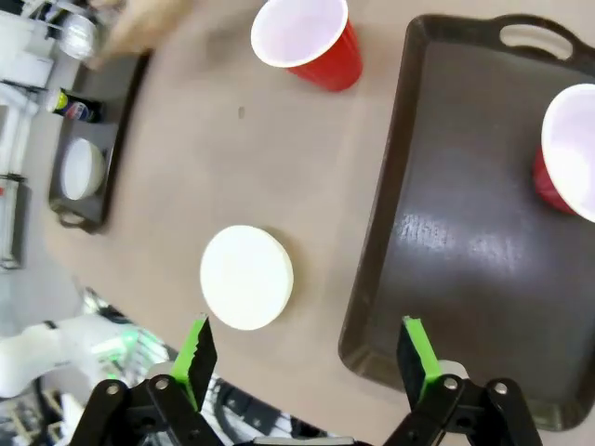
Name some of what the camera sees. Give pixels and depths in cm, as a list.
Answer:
- table bowl (246,277): 36.2 cm

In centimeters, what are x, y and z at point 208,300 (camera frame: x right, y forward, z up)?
(-10.6, 36.8, -7.9)

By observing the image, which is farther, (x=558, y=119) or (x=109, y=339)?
(x=109, y=339)

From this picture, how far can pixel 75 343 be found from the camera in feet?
2.051

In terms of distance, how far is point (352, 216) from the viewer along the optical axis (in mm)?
350

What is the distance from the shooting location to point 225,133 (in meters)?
0.424

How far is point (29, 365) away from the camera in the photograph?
497 mm

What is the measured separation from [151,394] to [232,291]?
274 mm

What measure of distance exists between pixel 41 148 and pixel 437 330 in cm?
368.1

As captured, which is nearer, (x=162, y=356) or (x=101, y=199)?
(x=101, y=199)

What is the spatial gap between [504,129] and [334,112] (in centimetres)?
18.4

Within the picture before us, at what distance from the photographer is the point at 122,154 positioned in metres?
0.524

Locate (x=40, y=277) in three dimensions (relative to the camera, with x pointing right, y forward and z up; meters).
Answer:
(-2.522, 2.544, -0.451)

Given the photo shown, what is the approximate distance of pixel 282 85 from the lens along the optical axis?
0.389 meters

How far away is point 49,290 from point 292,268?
3.120m

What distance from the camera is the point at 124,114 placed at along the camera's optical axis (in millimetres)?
505

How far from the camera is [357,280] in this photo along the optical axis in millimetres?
315
